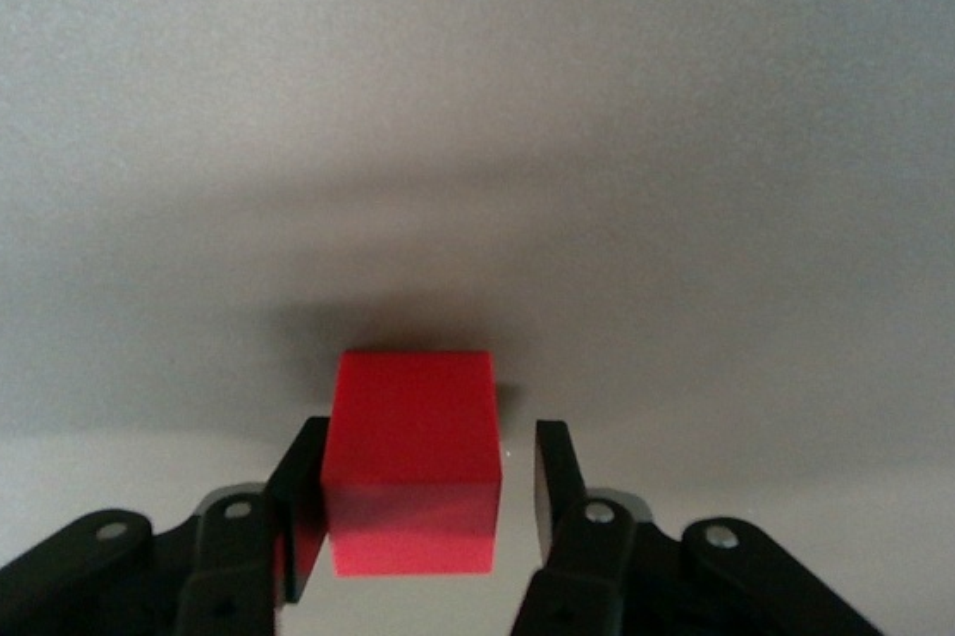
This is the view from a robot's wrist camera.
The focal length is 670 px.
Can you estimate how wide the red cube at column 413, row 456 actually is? ~0.034 m
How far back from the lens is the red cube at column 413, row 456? ~0.128 m
